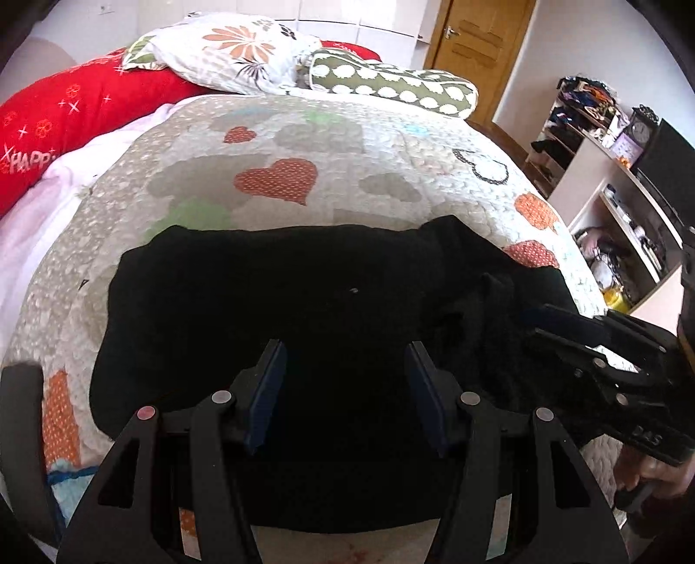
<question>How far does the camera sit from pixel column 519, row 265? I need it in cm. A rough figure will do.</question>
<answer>21</answer>
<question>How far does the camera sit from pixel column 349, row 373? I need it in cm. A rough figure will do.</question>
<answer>13</answer>
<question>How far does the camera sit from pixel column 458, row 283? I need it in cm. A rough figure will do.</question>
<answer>18</answer>
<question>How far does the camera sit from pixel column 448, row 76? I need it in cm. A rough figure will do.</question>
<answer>46</answer>
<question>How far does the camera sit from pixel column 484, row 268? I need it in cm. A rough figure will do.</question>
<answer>20</answer>
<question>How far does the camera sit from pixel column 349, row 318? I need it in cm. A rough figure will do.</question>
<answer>15</answer>
